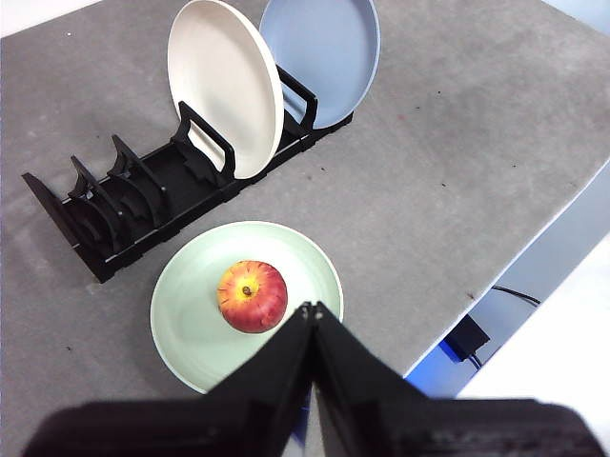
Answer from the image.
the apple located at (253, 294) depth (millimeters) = 419
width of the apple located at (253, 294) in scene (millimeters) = 69
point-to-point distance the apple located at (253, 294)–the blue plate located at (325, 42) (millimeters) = 352
